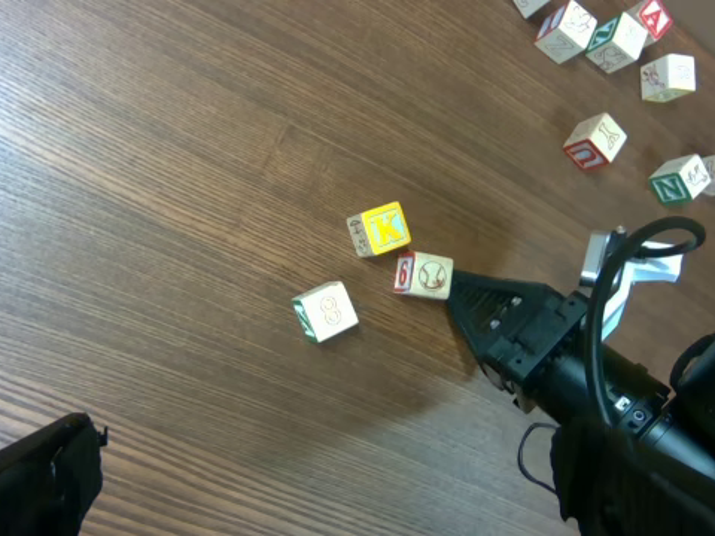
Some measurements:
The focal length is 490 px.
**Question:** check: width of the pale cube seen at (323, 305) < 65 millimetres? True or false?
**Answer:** true

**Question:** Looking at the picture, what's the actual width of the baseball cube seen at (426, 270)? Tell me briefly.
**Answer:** About 38 millimetres, judging by the image.

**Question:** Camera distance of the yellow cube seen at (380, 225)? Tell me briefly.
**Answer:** Close to 321 millimetres.

